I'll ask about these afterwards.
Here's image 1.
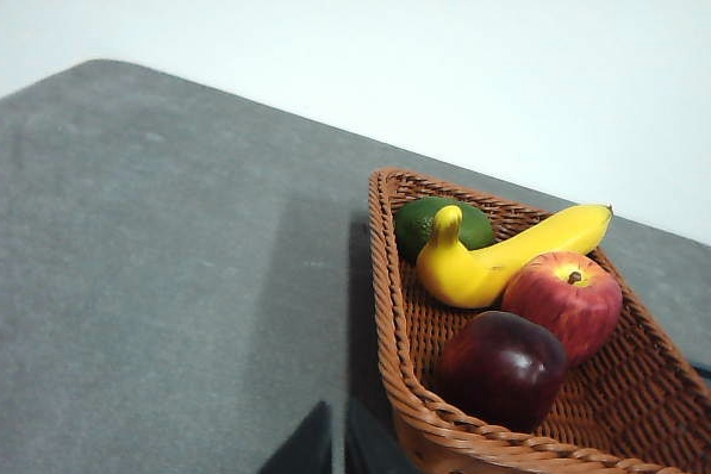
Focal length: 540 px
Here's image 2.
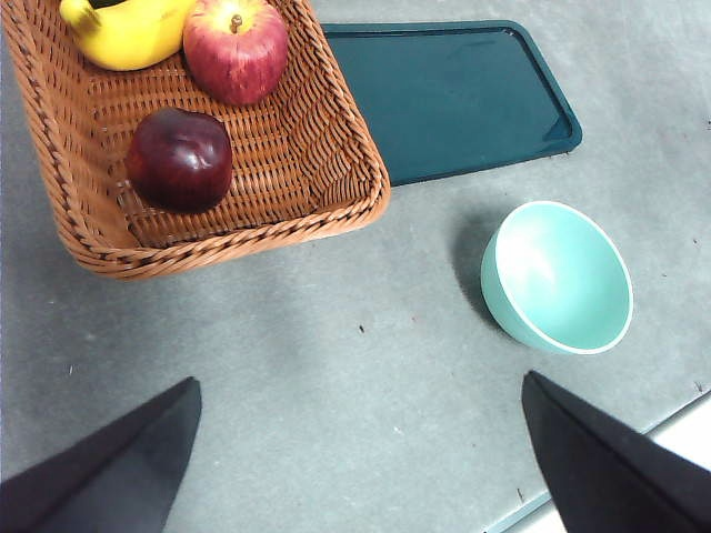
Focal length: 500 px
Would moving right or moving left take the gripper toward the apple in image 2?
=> Left
